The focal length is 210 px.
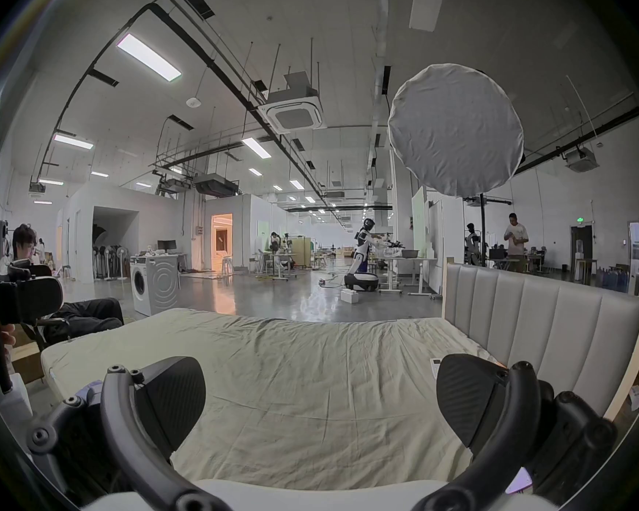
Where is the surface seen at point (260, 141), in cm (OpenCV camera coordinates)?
(-152.4, -293.6, 472.7)

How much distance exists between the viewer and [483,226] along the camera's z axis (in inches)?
47.48

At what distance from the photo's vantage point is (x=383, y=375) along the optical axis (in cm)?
62.7

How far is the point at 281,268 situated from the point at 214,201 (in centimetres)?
416.4

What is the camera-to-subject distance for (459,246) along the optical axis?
2447 millimetres

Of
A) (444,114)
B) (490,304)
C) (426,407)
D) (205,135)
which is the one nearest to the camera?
(426,407)

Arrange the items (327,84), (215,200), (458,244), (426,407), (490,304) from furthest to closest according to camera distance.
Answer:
(215,200) > (327,84) > (458,244) > (490,304) > (426,407)

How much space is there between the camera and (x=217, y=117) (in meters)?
5.127

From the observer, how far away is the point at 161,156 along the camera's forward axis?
5977mm

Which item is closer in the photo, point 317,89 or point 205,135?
point 317,89

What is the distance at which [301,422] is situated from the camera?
16.62 inches

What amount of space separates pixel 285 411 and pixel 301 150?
884.0 cm

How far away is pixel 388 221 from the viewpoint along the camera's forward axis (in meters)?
7.198

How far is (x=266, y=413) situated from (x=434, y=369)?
58.4 cm

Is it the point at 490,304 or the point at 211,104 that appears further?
the point at 211,104

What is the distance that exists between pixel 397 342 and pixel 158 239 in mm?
8186

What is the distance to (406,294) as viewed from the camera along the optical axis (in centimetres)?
383.2

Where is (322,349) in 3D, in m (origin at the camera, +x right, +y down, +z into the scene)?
(0.014, 0.412, 0.857)

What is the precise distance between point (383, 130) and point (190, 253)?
818.7 cm

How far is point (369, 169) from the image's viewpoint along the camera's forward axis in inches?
294.85

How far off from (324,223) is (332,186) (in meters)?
1.781

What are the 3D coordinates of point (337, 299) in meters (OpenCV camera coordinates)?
(0.325, 0.792, 3.700)

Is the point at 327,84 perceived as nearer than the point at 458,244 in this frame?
No
